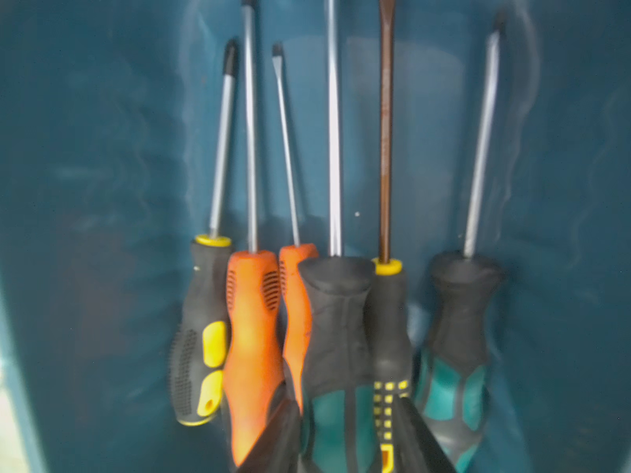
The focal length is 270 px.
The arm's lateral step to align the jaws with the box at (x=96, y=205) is 7.9 centimetres left.
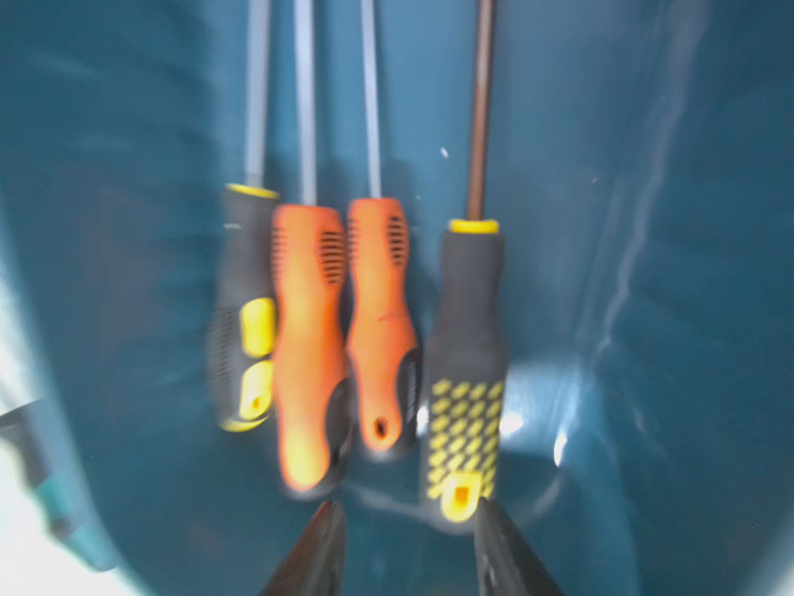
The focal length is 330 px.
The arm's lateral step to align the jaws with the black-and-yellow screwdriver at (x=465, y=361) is 1.6 centimetres right.
